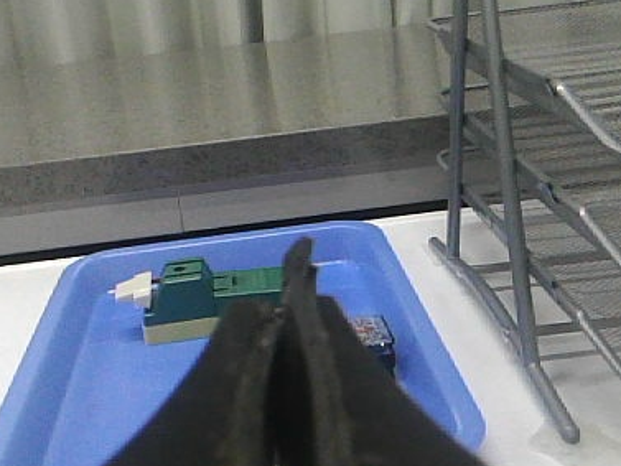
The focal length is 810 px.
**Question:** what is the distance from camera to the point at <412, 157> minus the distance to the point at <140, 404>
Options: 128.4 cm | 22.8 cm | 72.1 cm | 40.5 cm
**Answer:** 22.8 cm

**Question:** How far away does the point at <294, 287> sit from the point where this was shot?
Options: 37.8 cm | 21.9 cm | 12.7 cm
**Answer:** 12.7 cm

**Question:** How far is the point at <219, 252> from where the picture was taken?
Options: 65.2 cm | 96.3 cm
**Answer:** 65.2 cm

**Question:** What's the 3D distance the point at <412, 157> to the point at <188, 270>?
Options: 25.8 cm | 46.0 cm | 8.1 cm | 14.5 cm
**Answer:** 25.8 cm

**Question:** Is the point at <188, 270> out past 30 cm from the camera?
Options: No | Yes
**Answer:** Yes

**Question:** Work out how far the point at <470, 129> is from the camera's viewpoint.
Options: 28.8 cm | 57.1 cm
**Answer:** 57.1 cm

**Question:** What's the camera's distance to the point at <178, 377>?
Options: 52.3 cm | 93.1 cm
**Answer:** 52.3 cm

